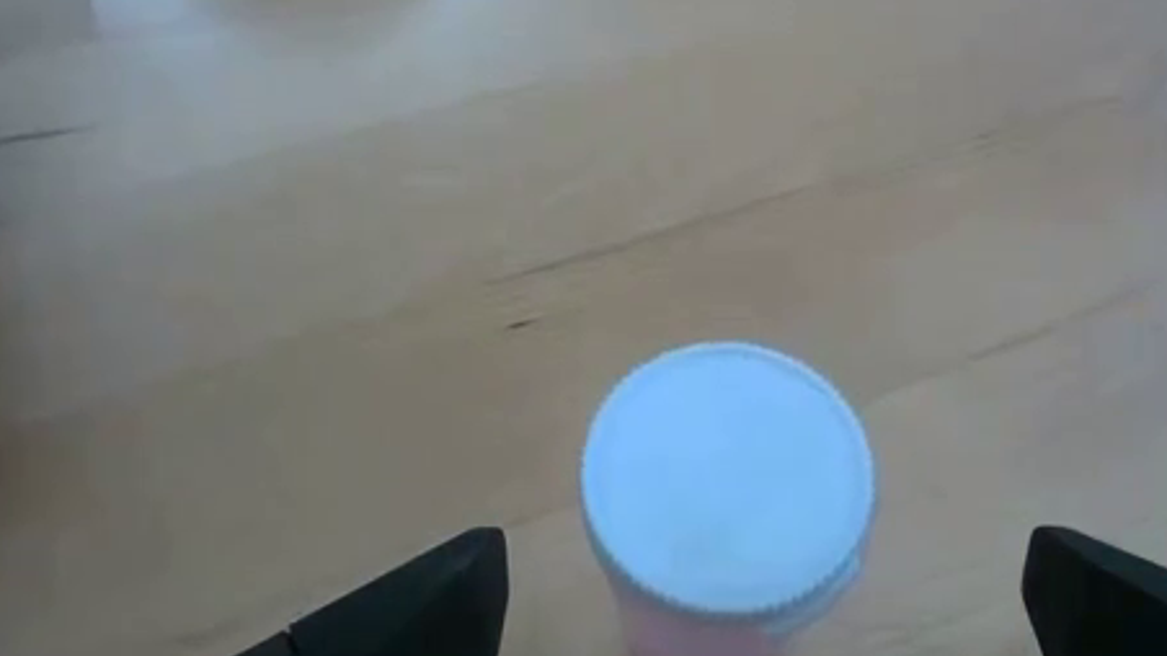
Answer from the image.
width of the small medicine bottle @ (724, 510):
1.0 inches
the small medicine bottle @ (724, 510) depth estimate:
2.9 inches
